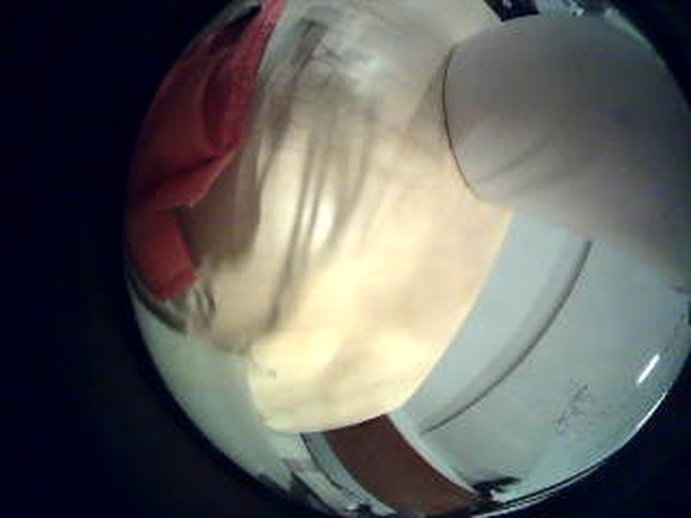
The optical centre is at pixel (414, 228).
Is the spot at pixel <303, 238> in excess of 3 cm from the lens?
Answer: yes
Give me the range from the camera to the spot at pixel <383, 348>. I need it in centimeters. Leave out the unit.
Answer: 13.7
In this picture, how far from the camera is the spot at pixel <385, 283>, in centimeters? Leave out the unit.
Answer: 11.0
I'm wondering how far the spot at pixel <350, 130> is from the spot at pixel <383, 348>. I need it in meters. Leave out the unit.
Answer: 0.181
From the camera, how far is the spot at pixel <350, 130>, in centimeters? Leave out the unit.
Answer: 6.6
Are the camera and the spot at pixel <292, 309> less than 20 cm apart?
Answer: yes
